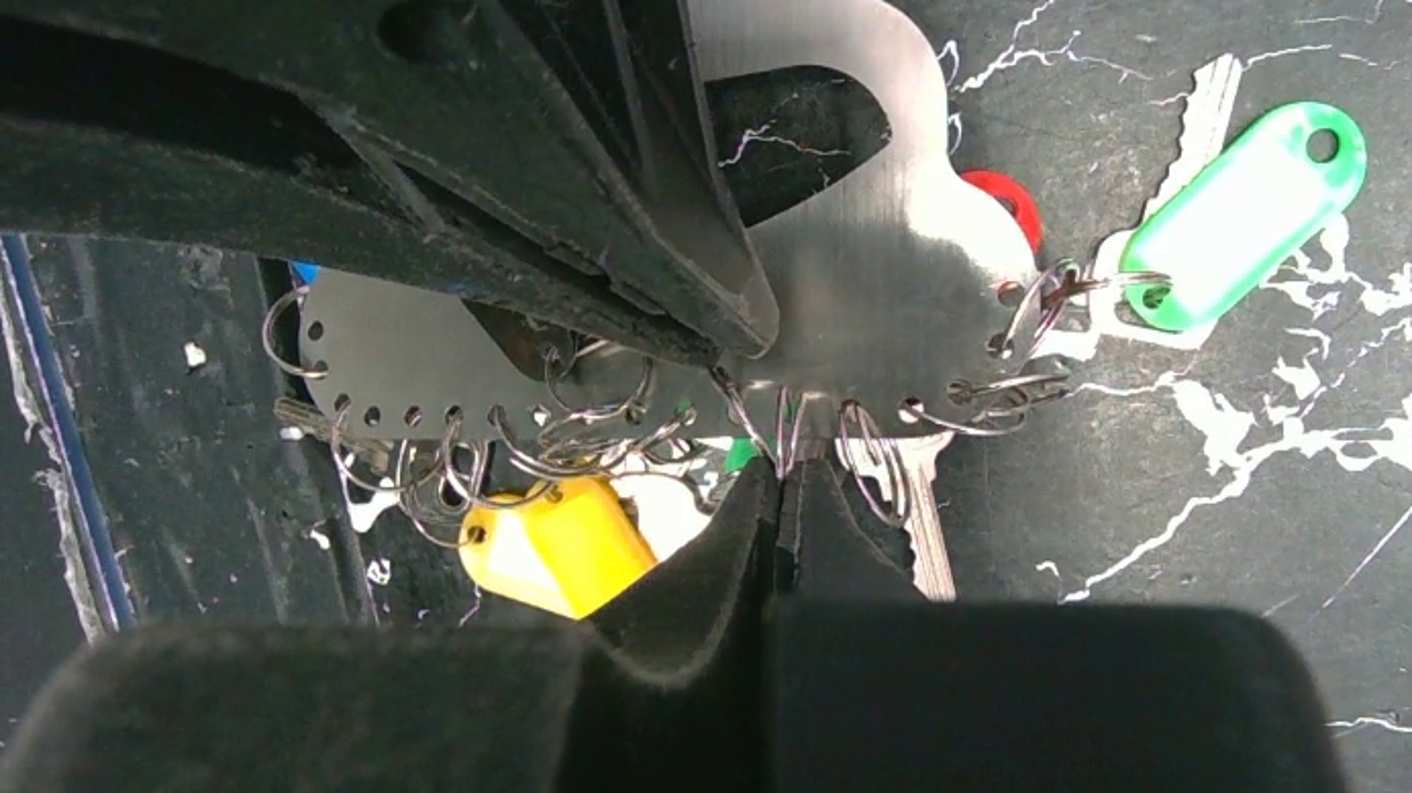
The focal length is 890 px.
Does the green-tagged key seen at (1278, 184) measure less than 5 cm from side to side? yes
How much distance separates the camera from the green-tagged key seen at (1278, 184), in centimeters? 15.7 cm
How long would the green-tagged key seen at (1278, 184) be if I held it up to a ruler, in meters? 0.049 m
